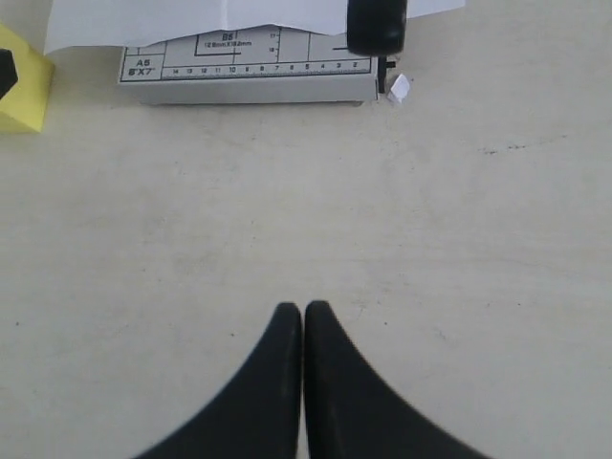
1. Tell me whether the paper near [79, 23] is left or right of the grey gridded cutter board near [262, 64] in the image.
[1] left
[2] right
1
2. Would the robot find the grey gridded cutter board near [262, 64] narrow enough for its fingers, which open to 2 centimetres?
[1] No
[2] Yes
1
3. The yellow cube near [26, 72] is the target. Which way does the grey gridded cutter board near [262, 64] have to move in the image to reach it, right or left?
[1] left
[2] right
1
